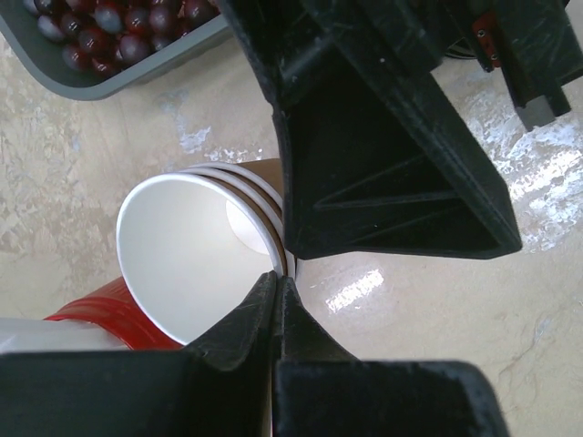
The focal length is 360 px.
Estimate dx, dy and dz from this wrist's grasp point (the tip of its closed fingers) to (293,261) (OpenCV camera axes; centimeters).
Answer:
(0.7, -0.6, 1.2)

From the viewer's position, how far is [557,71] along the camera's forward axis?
0.078m

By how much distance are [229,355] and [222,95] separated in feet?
0.878

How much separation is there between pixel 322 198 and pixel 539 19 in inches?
2.53

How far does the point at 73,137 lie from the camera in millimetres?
338

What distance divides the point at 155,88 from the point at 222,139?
2.97 inches

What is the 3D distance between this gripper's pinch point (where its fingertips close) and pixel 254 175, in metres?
0.051

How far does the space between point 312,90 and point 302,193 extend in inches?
1.44

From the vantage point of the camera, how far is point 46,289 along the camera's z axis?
38.9cm

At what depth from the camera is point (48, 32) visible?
0.876 ft

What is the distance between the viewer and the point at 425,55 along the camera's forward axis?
54 millimetres

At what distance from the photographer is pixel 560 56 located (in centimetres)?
7.6

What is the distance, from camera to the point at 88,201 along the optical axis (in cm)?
35.0

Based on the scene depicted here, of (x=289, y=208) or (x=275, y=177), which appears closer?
(x=289, y=208)

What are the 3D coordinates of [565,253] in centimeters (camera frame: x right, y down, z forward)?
(20.2, 2.4, 26.5)

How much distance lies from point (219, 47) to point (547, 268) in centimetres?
31.2

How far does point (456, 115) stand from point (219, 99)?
0.840 ft

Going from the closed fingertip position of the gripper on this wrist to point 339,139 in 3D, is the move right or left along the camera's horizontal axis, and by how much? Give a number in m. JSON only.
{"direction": "right", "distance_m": 0.019}

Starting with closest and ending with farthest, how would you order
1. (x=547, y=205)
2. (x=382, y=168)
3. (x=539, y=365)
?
(x=382, y=168)
(x=547, y=205)
(x=539, y=365)

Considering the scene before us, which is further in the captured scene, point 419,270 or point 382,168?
point 419,270

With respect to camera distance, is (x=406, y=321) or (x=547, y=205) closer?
(x=547, y=205)

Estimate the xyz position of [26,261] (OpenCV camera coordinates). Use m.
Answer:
(-0.298, 0.044, 0.386)

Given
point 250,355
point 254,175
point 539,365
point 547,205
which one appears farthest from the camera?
point 539,365

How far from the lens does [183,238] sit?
193 millimetres

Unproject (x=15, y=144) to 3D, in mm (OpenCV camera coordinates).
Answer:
(-285, -78, 355)

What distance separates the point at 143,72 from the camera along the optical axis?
240mm

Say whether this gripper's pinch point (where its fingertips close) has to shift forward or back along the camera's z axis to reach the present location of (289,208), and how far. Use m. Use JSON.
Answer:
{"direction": "back", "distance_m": 0.036}
